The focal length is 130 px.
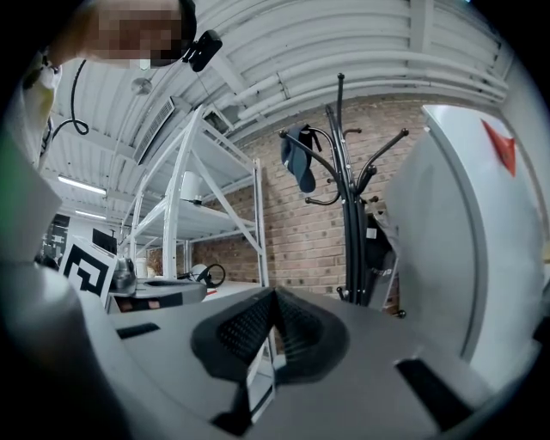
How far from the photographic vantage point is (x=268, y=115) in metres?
1.18

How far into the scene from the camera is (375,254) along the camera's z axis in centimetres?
34.8

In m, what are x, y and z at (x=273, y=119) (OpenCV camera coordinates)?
(-0.028, -1.046, 1.137)

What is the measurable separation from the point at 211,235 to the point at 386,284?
3.889 feet

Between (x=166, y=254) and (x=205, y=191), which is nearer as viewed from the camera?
(x=166, y=254)

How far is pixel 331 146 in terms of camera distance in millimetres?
368

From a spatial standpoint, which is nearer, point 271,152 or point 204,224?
point 204,224

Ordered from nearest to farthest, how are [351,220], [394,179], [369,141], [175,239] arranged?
[351,220] < [175,239] < [394,179] < [369,141]

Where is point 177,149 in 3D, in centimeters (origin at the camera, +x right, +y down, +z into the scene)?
(-57.0, -40.7, 58.5)

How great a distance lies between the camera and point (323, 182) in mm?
836

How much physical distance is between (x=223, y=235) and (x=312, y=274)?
73.2cm

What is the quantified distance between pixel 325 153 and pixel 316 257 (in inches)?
29.23

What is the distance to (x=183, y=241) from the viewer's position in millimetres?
1257

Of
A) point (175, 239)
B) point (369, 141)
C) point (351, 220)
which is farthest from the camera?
point (369, 141)

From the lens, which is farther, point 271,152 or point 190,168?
point 271,152

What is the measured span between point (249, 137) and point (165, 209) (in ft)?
4.01

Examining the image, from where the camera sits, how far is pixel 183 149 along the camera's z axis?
41.3 cm

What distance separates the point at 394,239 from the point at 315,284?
599 mm

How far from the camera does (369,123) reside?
74.9 centimetres

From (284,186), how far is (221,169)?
48.9 cm

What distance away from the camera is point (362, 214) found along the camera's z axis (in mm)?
319

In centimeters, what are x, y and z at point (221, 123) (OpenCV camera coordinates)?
(-61.3, -108.1, 118.0)

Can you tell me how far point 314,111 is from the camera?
97.3cm
